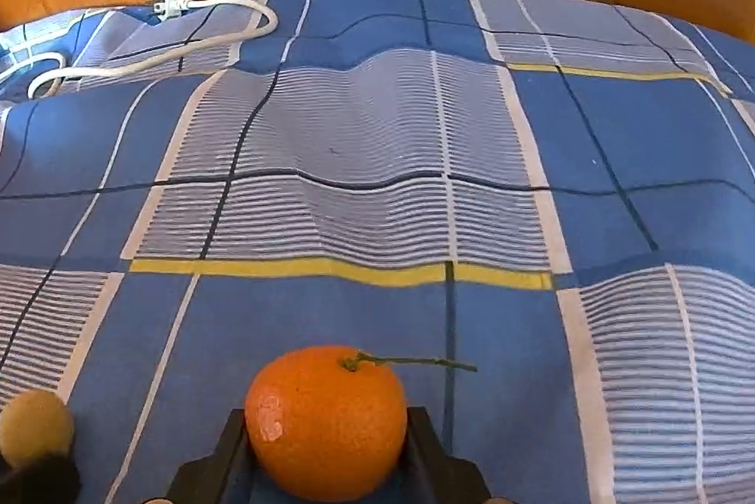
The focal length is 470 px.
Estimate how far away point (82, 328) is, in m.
0.16
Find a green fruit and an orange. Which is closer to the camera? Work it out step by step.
Green fruit: pixel (34, 423), depth ≈ 11.9 cm
Orange: pixel (326, 426), depth ≈ 9.6 cm
Depths: 9.6 < 11.9
Answer: orange
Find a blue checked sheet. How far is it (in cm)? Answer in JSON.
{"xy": [684, 278], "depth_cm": 13.4}
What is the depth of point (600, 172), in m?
0.17
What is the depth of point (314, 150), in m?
0.20
